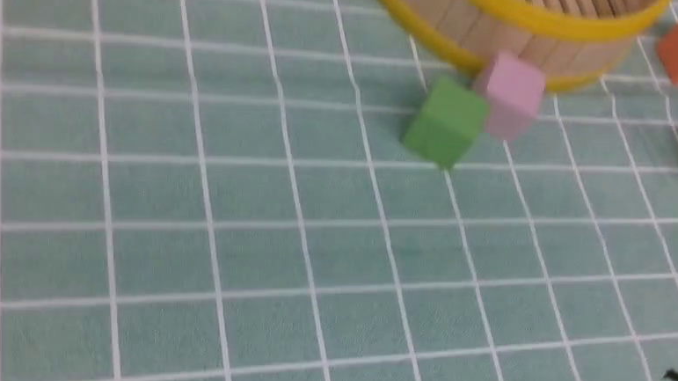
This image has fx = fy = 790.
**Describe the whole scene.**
A green cloth with a grid of white lines covers the surface. Near the top, a green block and a pink block sit close together beside a round, tan container with yellow bands. Part of an orange object shows at the upper right edge, and the picture is a bit blurry.

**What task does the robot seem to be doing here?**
Possibly sorting blocks into a container

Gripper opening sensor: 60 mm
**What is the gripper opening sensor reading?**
60 mm

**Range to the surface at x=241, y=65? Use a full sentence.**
The camera's distance to the surface at x=241, y=65 comes out to 0.458 m.

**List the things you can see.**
Green block, pink block, tan and yellow round container, part of an orange object, checked green cloth

